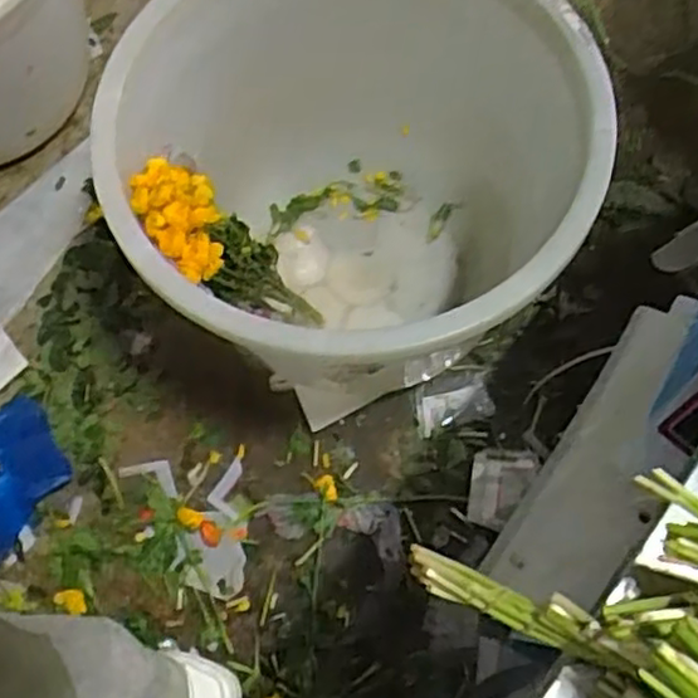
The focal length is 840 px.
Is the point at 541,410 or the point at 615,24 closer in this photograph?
the point at 541,410

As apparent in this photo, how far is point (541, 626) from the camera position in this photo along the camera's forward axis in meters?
0.42

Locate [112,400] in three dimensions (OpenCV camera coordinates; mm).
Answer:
(-361, 79, 1279)

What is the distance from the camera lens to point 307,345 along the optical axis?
0.85 metres

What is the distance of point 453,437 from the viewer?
1253 millimetres

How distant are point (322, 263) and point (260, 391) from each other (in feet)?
0.81

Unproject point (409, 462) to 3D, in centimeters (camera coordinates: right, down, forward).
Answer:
(8.9, 16.7, 124.5)

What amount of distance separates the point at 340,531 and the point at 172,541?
9.56 inches

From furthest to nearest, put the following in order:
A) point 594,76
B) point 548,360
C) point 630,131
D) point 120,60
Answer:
1. point 630,131
2. point 548,360
3. point 120,60
4. point 594,76

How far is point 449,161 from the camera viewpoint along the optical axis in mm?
1361

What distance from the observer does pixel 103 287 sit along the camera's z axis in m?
1.35

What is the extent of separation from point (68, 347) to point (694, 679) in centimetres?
114.8

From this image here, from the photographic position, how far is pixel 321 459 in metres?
1.25

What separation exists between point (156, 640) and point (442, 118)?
2.886 ft

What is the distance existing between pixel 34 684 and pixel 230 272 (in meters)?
0.51

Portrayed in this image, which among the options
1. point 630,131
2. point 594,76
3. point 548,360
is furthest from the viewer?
point 630,131

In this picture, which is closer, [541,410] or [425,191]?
[541,410]

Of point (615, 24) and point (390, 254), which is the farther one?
point (615, 24)

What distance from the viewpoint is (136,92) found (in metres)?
1.21

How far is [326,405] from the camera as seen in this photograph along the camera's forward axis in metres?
1.25

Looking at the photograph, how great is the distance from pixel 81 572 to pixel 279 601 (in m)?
0.29

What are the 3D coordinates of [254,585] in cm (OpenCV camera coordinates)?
(-13.4, 33.6, 119.8)

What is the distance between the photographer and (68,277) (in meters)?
1.36
